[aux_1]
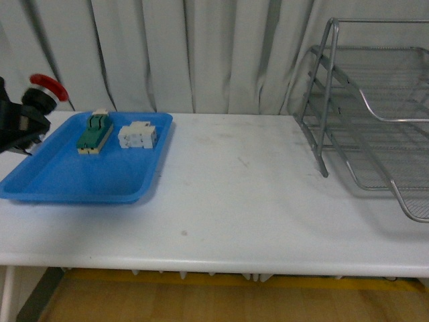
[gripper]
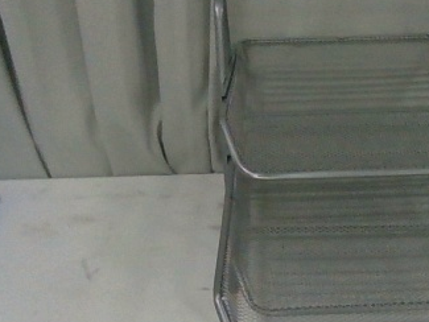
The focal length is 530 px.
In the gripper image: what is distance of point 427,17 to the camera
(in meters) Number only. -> 0.648
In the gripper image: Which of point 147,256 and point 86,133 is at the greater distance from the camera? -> point 86,133
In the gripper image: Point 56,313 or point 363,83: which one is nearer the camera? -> point 56,313
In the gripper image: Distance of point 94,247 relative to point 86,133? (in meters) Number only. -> 0.193
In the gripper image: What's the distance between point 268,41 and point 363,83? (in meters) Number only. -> 0.136
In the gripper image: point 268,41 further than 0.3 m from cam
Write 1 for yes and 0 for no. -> 1
